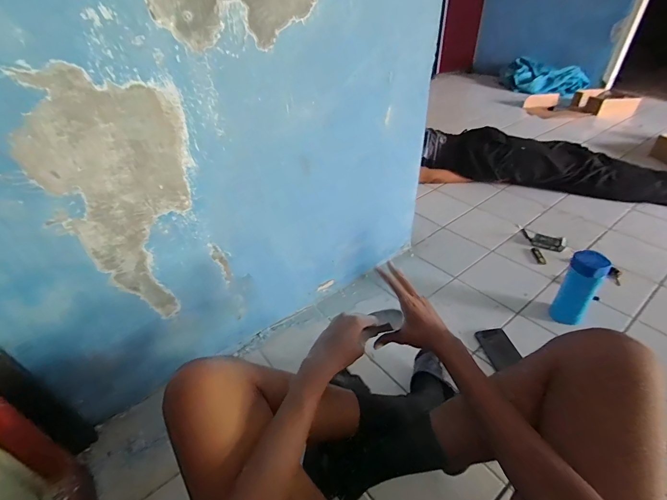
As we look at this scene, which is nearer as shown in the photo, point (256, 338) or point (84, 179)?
point (84, 179)

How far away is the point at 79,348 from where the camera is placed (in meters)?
0.67

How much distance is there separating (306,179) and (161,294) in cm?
39.6

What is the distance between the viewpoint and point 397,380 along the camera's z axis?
2.596 ft

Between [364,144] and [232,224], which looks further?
[364,144]

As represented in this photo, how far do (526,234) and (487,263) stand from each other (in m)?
0.25

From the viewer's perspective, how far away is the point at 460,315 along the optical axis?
0.96m

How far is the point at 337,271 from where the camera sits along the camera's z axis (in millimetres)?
1034

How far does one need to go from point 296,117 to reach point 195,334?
0.56 meters

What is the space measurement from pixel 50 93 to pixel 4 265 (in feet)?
0.88

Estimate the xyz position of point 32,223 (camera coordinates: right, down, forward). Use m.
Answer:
(-0.448, -0.039, 0.509)

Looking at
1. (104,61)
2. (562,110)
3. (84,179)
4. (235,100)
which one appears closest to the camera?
(104,61)

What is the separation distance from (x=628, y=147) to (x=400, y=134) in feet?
5.78

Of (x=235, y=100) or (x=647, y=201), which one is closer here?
(x=235, y=100)

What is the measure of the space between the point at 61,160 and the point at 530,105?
2.77 meters

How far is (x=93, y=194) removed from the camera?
0.54 metres

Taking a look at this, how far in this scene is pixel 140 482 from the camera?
29.31 inches

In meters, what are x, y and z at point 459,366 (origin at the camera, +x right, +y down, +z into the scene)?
(0.187, 0.173, 0.507)

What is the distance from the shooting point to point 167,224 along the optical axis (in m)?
0.64

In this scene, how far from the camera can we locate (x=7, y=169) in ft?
1.51

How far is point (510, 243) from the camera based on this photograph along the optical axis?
1203mm

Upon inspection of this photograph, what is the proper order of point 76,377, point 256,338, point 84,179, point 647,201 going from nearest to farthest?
point 84,179 < point 76,377 < point 256,338 < point 647,201

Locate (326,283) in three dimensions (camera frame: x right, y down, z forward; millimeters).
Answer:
(-22, 100, 1028)
